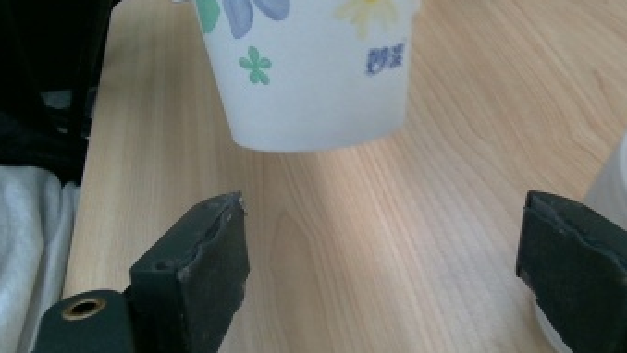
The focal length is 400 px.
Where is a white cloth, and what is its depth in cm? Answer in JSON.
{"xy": [17, 206], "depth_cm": 23.7}
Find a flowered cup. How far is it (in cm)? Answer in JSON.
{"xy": [309, 34], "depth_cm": 8.7}
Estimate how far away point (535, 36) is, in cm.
29.9
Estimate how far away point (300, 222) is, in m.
0.23
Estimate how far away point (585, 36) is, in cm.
29.3
